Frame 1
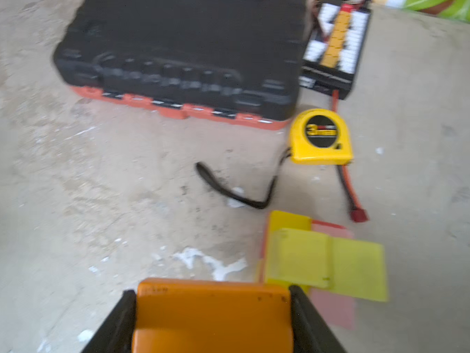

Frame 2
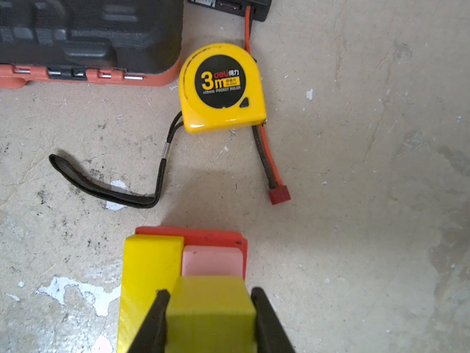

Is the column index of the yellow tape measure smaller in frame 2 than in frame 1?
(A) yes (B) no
A
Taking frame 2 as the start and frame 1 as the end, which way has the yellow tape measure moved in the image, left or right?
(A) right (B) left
A
